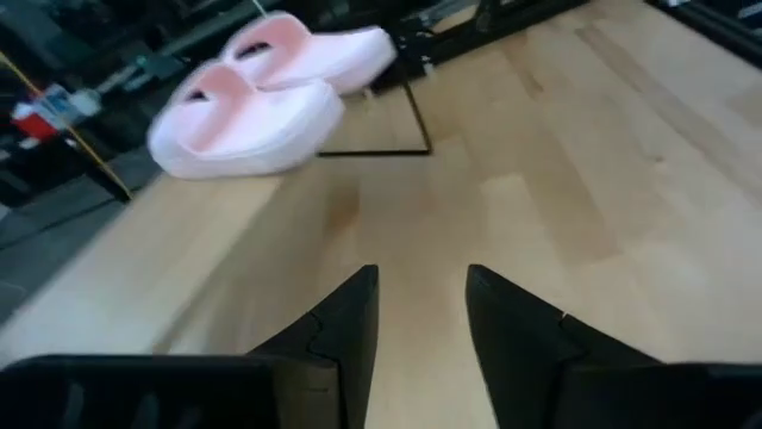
1. Is the pale pink slide at column 342, row 58 within a radius of 700 millimeters around the gripper fingertips? Answer yes or no.
yes
